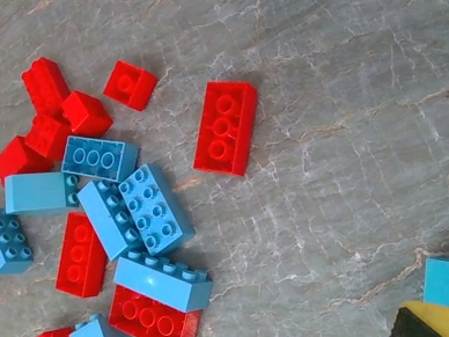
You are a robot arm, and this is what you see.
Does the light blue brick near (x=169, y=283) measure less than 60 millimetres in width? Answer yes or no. yes
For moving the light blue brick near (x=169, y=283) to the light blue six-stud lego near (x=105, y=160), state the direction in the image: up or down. up
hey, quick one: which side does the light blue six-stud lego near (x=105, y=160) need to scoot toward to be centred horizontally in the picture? right
